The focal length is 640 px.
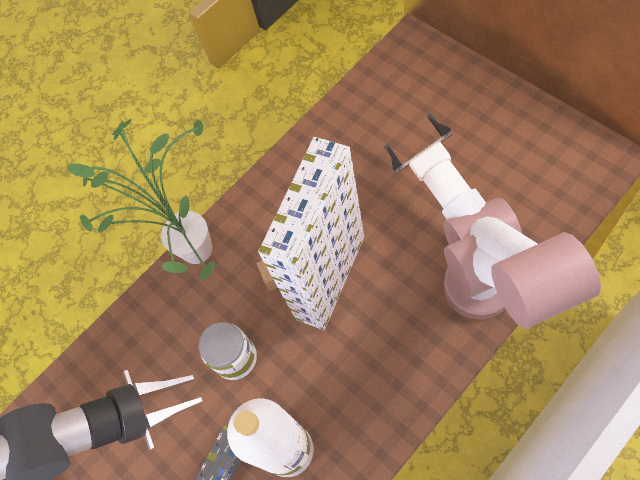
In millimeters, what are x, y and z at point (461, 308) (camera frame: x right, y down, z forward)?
(247, 120, 1121)

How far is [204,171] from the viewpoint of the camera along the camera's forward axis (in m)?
2.264

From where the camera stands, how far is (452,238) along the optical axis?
1.104 metres

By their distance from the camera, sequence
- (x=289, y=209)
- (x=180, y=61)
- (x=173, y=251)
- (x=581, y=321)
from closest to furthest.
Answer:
(x=289, y=209)
(x=173, y=251)
(x=581, y=321)
(x=180, y=61)

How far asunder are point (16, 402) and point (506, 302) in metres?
0.907

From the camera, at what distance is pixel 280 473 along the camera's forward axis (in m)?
1.004

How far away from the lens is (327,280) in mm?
1073

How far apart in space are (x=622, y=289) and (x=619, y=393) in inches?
54.55

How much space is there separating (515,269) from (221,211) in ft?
2.222

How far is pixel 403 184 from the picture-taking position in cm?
127.3

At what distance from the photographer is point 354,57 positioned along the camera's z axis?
2.384m

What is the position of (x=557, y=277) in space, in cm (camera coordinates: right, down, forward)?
(29.1, 4.6, 78.5)

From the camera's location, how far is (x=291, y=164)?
52.19 inches

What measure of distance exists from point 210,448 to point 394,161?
23.51 inches

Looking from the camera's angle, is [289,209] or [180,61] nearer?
[289,209]

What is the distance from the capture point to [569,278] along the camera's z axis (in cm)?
78.6

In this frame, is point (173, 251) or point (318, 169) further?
point (173, 251)
